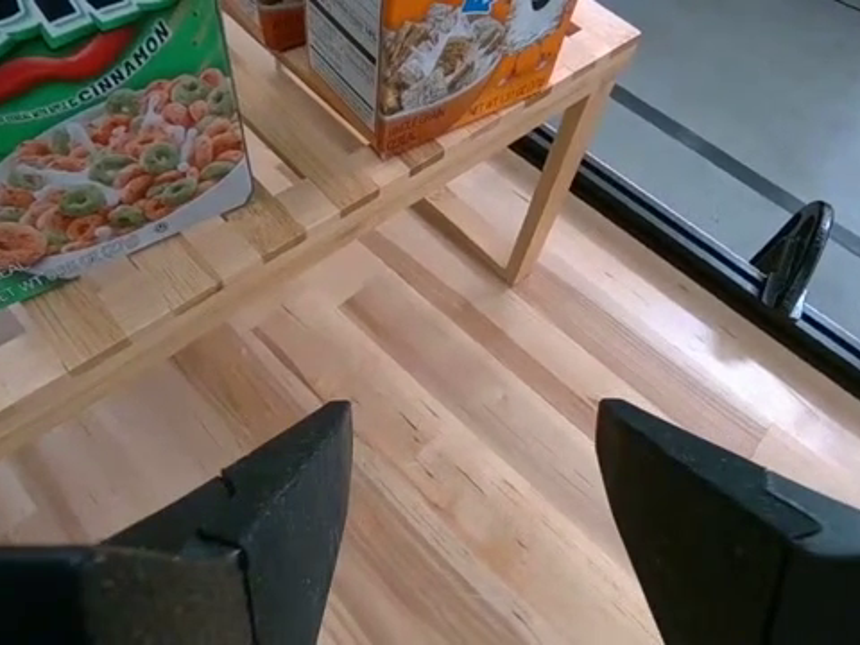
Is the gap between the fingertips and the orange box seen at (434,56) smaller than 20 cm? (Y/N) Y
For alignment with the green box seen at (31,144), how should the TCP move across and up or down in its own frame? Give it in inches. left by 3.4 in and up by 1.9 in
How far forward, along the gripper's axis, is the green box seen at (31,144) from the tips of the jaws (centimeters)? 2.2 cm
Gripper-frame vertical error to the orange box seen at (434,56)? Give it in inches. up by 2.7 in
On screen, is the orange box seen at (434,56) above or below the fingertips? above
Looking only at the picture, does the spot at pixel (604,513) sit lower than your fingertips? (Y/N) Y
